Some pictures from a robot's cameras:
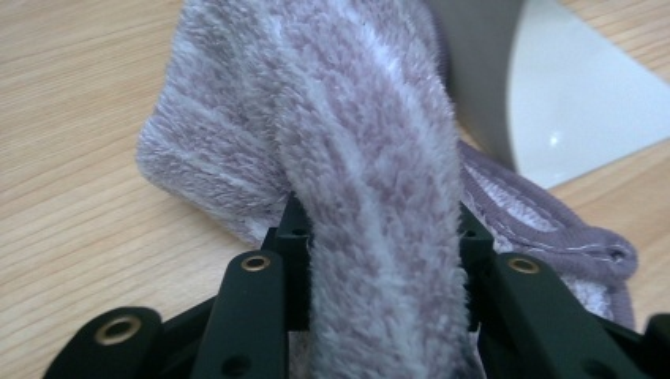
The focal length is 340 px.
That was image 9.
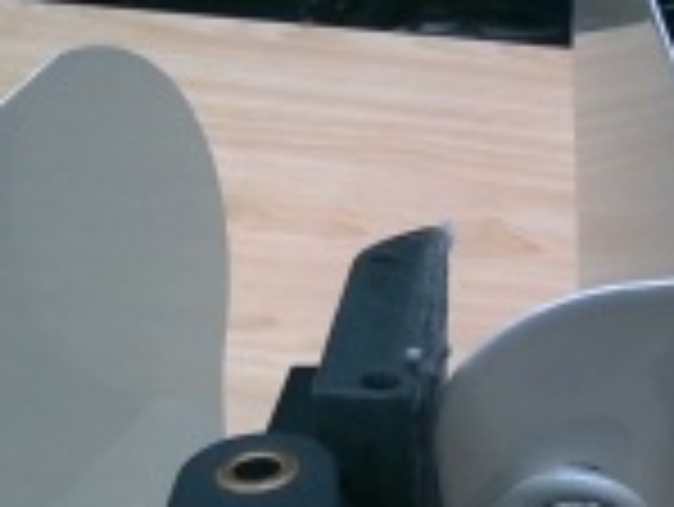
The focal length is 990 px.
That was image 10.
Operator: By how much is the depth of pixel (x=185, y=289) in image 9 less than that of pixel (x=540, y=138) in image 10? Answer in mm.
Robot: 308 mm
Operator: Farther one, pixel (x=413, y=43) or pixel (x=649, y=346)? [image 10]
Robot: Pixel (x=413, y=43)
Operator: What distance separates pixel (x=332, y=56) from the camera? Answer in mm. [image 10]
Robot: Around 510 mm
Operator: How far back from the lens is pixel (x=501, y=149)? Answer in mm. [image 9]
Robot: Around 131 mm
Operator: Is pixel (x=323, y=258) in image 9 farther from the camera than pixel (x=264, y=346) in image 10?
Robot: No
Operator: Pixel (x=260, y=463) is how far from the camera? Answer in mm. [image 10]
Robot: Around 74 mm
